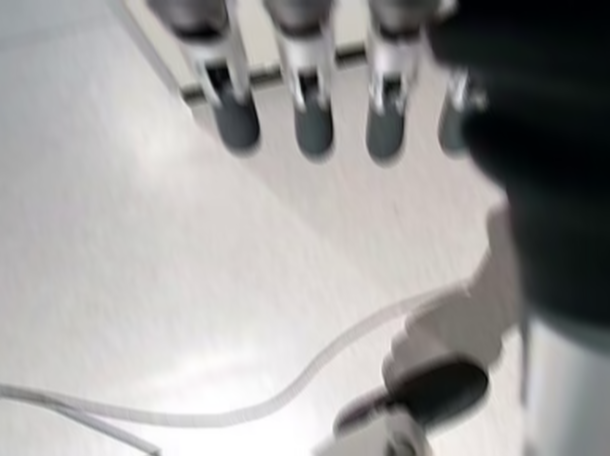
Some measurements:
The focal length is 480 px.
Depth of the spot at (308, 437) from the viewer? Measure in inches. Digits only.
23.1

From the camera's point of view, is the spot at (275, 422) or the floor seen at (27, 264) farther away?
floor seen at (27, 264)

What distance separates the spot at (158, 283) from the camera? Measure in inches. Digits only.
27.2

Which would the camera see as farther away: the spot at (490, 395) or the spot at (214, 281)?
spot at (214, 281)

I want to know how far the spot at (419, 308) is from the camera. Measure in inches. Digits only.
24.7

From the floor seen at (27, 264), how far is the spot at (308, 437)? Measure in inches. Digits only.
18.3

